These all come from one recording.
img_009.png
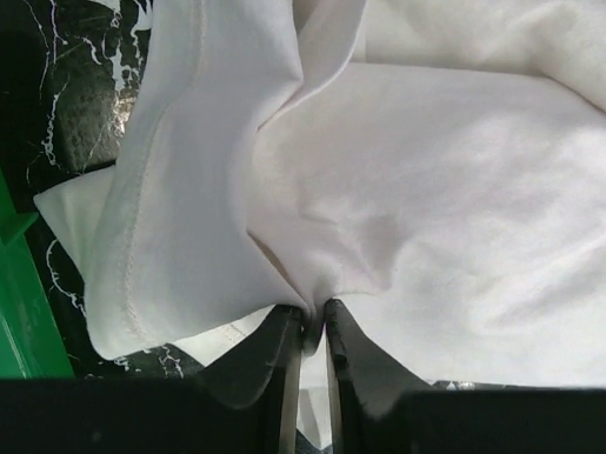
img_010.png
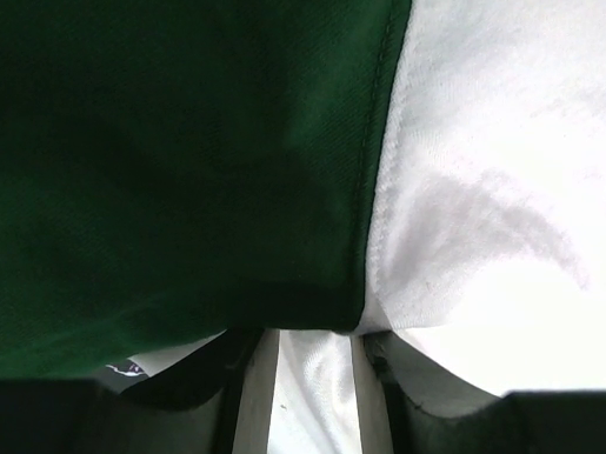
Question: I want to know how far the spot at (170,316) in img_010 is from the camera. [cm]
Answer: 11

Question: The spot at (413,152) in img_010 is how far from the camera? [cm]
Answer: 10

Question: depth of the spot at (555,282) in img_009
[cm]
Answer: 20

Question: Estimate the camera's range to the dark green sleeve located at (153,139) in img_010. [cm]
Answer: 9

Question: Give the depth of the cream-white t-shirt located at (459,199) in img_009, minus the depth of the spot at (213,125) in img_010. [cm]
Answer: 9

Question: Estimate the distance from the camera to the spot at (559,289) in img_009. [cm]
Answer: 20

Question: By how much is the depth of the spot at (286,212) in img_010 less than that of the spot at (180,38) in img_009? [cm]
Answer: 6

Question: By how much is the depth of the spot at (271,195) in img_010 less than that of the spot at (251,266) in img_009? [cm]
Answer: 5

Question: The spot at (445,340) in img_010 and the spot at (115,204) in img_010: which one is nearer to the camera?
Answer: spot at (115,204) in img_010

